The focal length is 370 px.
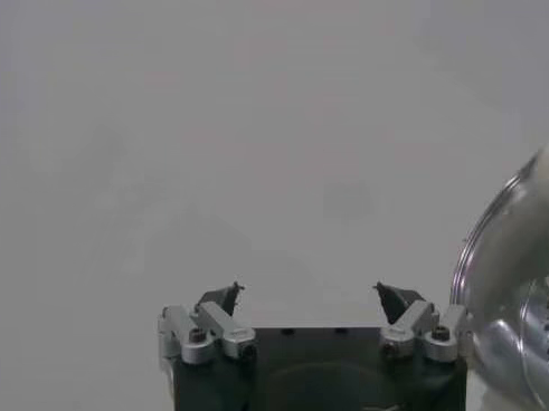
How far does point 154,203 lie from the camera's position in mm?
470

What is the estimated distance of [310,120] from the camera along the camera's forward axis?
1.585ft

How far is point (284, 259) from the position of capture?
18.96 inches

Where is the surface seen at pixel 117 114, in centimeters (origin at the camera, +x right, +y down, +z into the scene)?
(-19.4, -11.3, 46.3)

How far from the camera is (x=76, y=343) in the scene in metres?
0.468

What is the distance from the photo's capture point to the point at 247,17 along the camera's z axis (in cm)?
47.6

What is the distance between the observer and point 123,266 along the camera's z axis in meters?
0.469

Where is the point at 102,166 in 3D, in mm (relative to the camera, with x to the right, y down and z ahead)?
(-213, -48, 463)

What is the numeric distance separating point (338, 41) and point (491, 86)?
22.1cm

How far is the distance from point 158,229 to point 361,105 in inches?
12.21

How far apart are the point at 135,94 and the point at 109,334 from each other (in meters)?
0.303

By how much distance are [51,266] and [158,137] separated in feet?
0.674

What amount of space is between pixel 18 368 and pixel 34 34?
0.409 meters

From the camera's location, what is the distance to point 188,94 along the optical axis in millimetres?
471

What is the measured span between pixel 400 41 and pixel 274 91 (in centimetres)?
18.4

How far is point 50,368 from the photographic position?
1.529 ft

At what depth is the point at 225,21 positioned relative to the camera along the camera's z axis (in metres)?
0.474

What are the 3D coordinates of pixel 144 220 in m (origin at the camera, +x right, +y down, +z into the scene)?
(-0.163, 0.019, 0.469)
